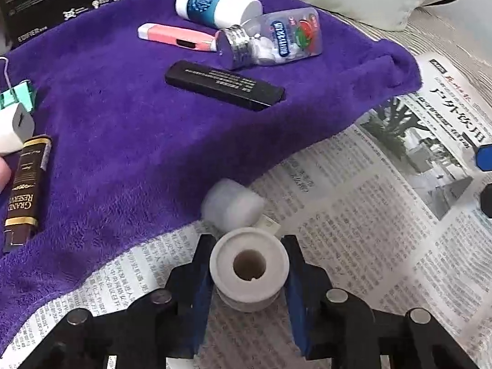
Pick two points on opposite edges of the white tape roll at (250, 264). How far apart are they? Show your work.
Real size ~ 2.8 cm
Edges: (213, 247), (281, 289)
Size in the image = sqrt((281 - 213)**2 + (289 - 247)**2) = 80 px
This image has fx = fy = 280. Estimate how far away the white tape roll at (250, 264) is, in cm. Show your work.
Depth = focal length * real size / size in the image = 280 * 2.8 / 80 = 9.8 cm
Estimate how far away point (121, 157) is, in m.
0.147
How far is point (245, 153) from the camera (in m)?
0.126
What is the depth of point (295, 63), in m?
0.204
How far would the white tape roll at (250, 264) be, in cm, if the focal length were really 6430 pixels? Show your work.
Depth = focal length * real size / size in the image = 6430 * 2.8 / 80 = 225.1 cm
